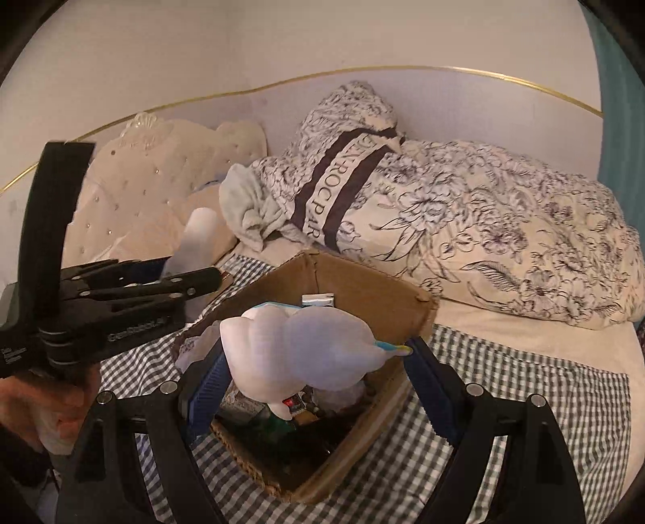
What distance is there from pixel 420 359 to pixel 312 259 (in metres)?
0.316

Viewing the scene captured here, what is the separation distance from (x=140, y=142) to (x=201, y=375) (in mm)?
1400

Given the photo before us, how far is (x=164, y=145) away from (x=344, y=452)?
4.777ft

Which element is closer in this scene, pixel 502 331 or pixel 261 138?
pixel 502 331

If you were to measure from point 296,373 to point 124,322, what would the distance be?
0.264ft

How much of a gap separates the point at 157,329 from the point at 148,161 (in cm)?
132.4

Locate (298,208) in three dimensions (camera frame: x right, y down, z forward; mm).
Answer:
(-54, -145, 566)

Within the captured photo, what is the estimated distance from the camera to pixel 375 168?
0.509 m

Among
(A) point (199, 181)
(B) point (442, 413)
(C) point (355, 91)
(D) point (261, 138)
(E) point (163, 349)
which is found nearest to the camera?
(B) point (442, 413)

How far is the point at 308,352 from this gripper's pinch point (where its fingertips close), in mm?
45

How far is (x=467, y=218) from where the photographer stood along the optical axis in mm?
429

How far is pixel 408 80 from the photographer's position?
848mm

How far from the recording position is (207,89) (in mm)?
1133

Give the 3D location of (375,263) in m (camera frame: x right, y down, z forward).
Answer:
(0.111, -0.016, 0.506)

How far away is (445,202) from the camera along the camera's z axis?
451mm

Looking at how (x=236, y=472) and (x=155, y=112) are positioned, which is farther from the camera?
(x=155, y=112)

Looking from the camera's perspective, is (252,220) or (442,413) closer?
(442,413)

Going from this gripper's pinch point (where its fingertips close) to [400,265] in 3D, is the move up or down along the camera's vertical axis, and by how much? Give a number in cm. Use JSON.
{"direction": "up", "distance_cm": 4.7}

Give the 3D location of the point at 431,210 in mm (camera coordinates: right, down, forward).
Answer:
(218, -121, 454)

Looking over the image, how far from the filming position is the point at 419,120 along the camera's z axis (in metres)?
0.940

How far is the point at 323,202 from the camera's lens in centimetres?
52.7

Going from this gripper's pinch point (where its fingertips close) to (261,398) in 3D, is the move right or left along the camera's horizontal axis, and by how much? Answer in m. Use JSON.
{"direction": "left", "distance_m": 0.027}

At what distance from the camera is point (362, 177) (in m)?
0.504

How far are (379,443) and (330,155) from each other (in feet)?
1.875

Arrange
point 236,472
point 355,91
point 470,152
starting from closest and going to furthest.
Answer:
point 236,472 → point 470,152 → point 355,91

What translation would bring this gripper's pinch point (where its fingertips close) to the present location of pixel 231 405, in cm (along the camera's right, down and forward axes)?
(-9.8, 10.9, 9.9)

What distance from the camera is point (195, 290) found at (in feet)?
0.502
